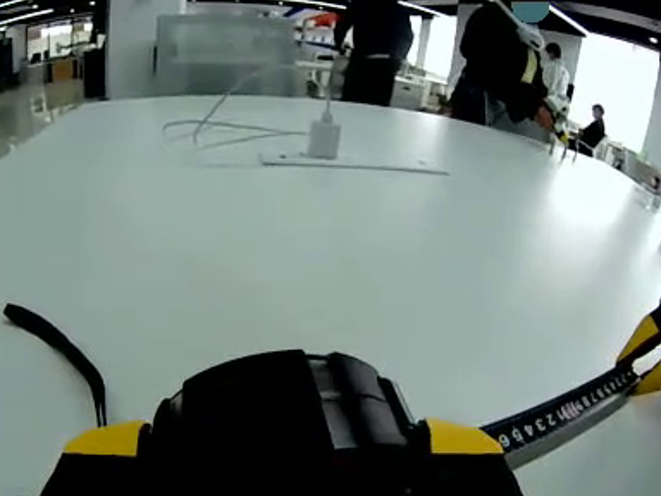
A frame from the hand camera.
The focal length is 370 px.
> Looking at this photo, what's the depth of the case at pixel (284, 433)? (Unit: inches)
2.9 in
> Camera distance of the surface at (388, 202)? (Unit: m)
0.416 m
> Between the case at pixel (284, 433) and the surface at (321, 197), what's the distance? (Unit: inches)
13.4 in
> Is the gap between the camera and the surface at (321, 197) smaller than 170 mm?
No
